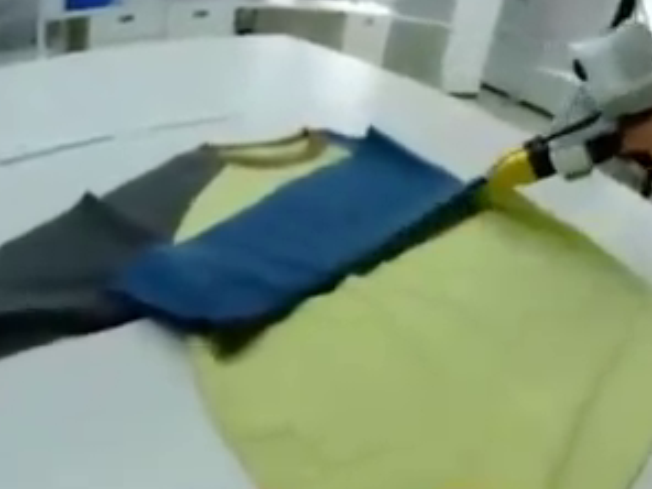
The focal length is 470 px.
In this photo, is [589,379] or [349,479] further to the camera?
[589,379]

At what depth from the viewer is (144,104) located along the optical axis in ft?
1.845

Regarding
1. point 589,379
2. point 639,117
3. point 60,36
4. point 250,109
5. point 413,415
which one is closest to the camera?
point 413,415

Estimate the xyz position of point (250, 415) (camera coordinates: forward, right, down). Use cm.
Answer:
(20.4, -3.6, 7.8)

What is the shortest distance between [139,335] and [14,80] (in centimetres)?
72.6

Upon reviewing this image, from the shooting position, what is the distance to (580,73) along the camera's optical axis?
0.348 metres

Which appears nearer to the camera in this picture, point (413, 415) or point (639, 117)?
point (413, 415)

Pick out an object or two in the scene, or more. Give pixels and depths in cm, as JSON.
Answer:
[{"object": "shirt", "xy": [465, 366], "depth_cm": 24.6}]

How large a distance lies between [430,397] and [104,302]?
0.189 m

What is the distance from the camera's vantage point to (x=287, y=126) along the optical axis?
1.756 ft

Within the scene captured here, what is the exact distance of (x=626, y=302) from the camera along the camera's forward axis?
32.5cm

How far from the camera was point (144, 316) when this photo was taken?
0.250m

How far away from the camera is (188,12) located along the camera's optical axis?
2174mm

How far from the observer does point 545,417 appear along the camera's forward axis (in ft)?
0.721

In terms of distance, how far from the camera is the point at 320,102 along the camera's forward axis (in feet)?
2.114

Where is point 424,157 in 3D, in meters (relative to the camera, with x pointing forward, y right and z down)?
(0.515, 0.109, -0.100)

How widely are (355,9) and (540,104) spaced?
2550 millimetres

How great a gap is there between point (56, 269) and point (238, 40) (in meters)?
0.945
